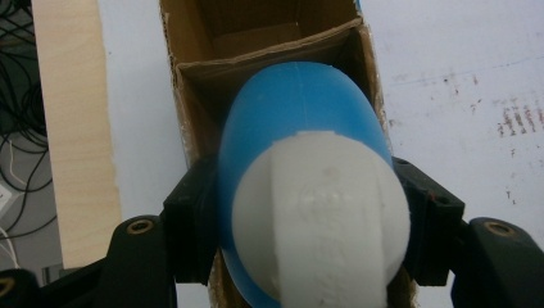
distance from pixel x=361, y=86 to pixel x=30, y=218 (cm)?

Approximately 126.3 cm.

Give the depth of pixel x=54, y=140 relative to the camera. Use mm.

Approximately 327 mm.

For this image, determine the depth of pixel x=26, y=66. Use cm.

Approximately 95.7 cm.

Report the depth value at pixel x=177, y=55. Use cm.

Approximately 14.4 cm.

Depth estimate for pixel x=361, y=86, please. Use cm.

Approximately 14.9 cm.

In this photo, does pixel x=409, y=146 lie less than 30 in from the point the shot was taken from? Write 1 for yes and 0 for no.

1

